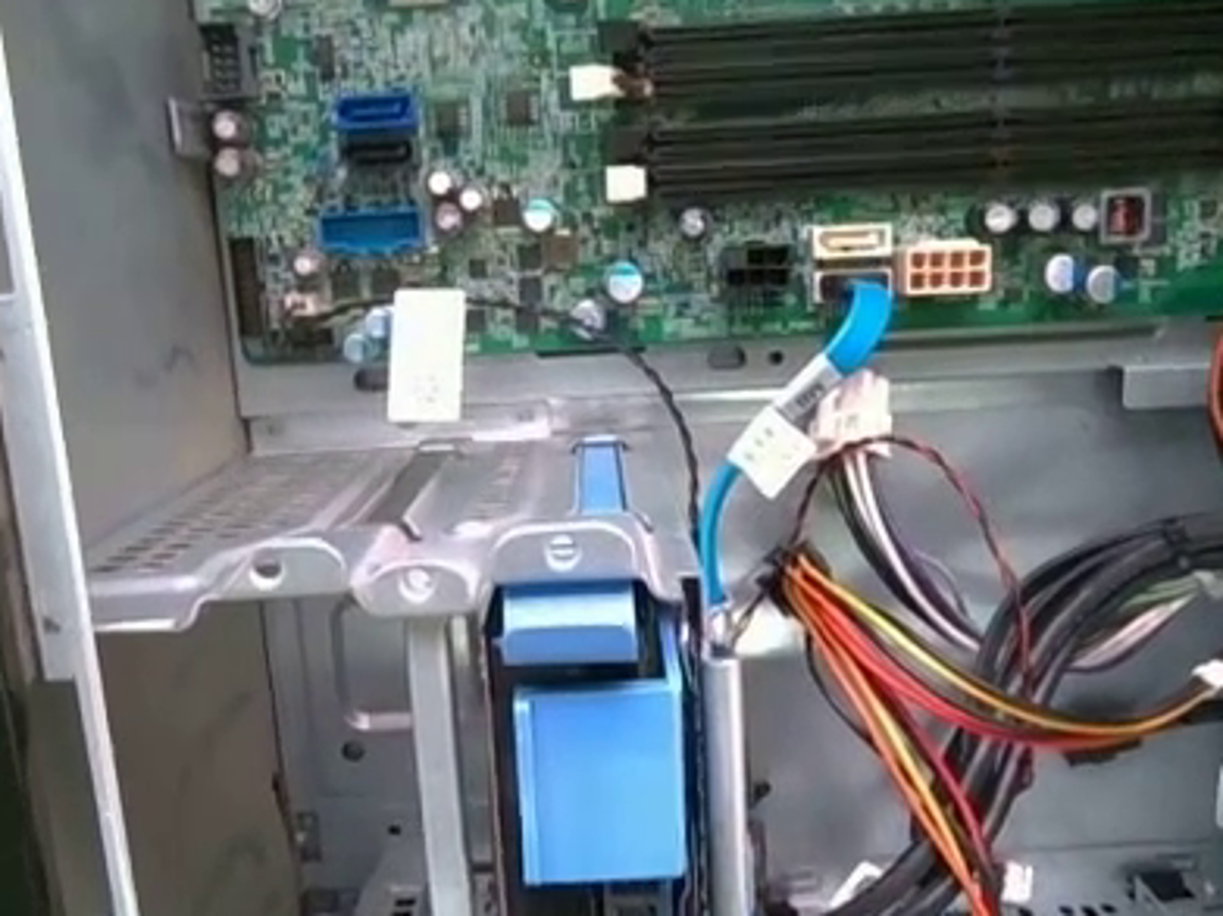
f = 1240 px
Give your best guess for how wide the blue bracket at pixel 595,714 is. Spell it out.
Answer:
two centimetres
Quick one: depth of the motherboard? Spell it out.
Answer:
twenty-six centimetres
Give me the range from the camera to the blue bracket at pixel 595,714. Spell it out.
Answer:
sixteen centimetres
